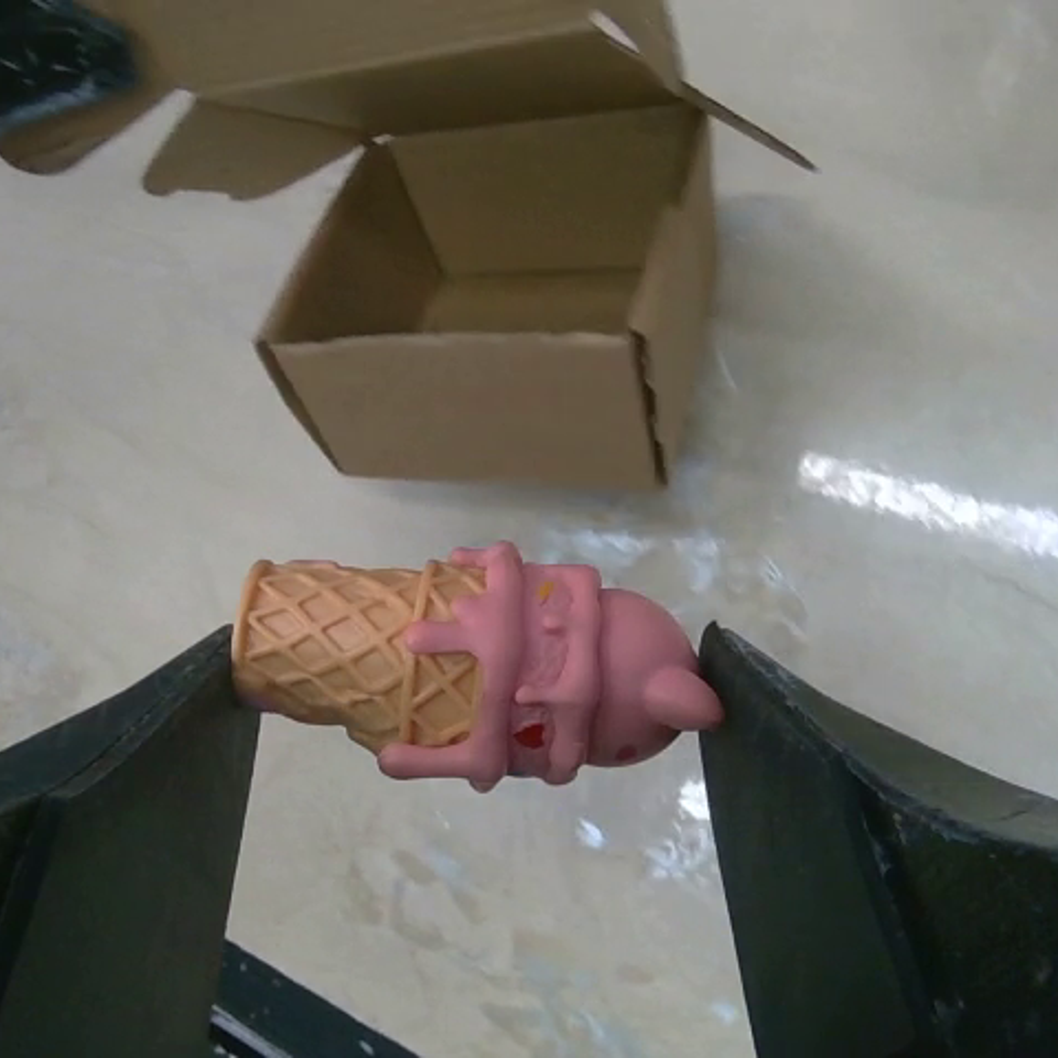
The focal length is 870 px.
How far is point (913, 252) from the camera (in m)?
0.276
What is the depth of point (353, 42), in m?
0.189
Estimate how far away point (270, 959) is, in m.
0.353
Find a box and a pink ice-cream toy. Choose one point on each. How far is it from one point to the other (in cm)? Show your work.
Box: pixel (492, 314), depth ~ 31.3 cm
Pink ice-cream toy: pixel (481, 666), depth ~ 12.1 cm
Offset in the image plane ~ 10.0 cm
Depth offset = 31.3 - 12.1 = 19.2 cm
Distance = sqrt(offset in the image plane**2 + depth offset**2) = sqrt(10.0**2 + 19.2**2) = 21.6 cm
